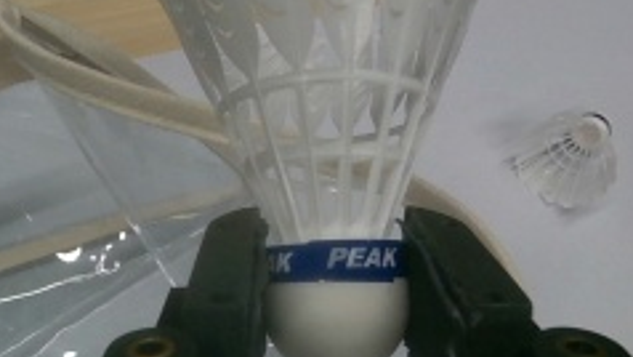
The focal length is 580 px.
Input: depth from camera for the white shuttlecock @ <565, 163>
Output: That's 0.411m.
Input: Give me the width of the white shuttlecock @ <565, 163>, please.
Output: Just about 0.070m.
